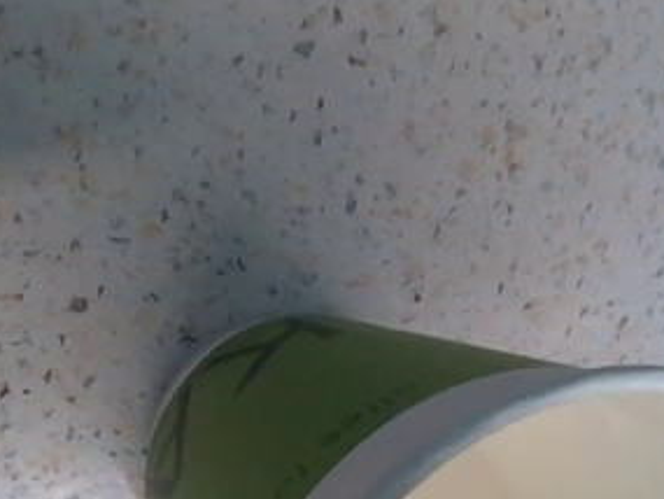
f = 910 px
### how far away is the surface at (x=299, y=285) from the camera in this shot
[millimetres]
199 millimetres

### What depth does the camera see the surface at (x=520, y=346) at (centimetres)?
22.4 centimetres

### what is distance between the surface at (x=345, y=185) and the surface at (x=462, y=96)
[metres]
0.034 metres

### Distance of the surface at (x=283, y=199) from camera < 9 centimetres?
nope

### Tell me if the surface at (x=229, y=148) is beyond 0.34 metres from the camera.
nope

